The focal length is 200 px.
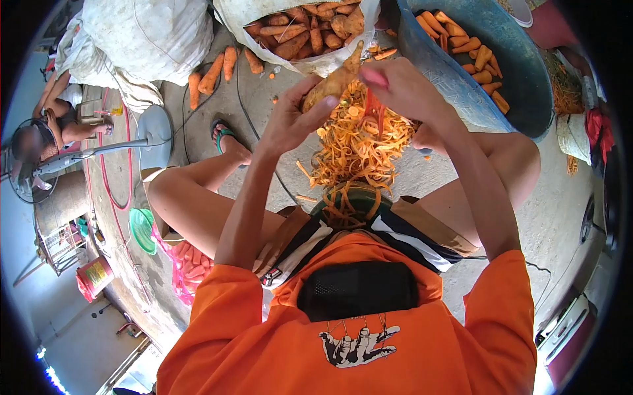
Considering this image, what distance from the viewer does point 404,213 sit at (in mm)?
381

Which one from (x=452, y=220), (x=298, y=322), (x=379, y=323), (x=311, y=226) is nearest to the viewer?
(x=379, y=323)

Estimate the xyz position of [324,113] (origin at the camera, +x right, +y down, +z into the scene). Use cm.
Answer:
(2.1, -11.5, 26.2)

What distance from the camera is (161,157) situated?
2.942 feet

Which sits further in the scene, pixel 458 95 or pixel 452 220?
pixel 458 95

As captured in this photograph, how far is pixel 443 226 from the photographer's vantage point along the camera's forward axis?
1.026 ft

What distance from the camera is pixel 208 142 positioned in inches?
32.99

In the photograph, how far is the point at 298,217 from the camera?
43.2 cm

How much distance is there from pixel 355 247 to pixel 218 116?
800 mm

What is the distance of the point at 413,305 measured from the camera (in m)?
0.29

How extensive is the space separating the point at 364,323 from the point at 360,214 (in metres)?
0.30

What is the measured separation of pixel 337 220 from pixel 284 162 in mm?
400

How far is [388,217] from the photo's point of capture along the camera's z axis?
0.43 m

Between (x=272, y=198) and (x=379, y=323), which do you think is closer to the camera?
(x=379, y=323)

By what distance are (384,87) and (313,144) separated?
20.64 inches

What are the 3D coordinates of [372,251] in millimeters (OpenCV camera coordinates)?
(112, 95, 341)

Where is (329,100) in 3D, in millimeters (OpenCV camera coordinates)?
(28, -131, 250)

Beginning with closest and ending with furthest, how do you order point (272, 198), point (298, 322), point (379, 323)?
point (379, 323)
point (298, 322)
point (272, 198)

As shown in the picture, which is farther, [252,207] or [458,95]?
[458,95]

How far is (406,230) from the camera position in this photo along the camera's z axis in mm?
368

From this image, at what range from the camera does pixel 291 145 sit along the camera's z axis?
0.942ft

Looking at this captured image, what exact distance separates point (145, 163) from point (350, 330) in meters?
1.31

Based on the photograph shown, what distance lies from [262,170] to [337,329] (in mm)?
241
